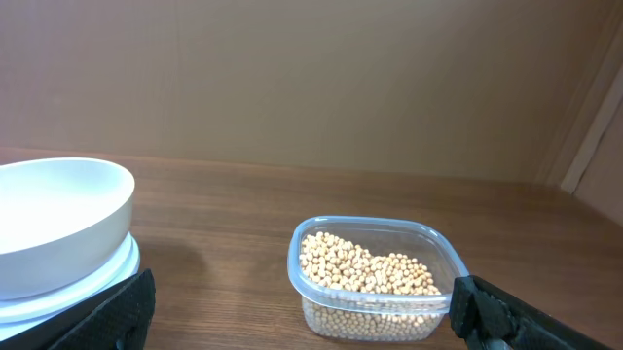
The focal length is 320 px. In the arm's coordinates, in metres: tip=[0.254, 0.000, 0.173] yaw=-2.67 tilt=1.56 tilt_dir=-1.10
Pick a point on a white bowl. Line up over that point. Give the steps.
White bowl: pixel (65, 194)
Going straight down, the gripper lands: below the image
Offset right in the image ≈ -0.263 m
Offset up in the image ≈ 0.234 m
Image right, in the arm's axes = (cos(yaw), sin(yaw)) = (cos(-2.67), sin(-2.67)) = (-0.891, -0.454)
Image up, in the arm's axes = (-sin(yaw), cos(yaw)) = (0.454, -0.891)
Move = offset right × image right + offset up × image up = -0.263 × (-0.891, -0.454) + 0.234 × (0.454, -0.891) = (0.341, -0.089) m
New position = tip + move = (0.254, 0.000) + (0.341, -0.089) = (0.595, -0.089) m
Length of the move = √(0.341² + (-0.089)²) = 0.352 m
Lined up to begin with (within 0.02 m)? 0.352 ≥ 0.02, so no
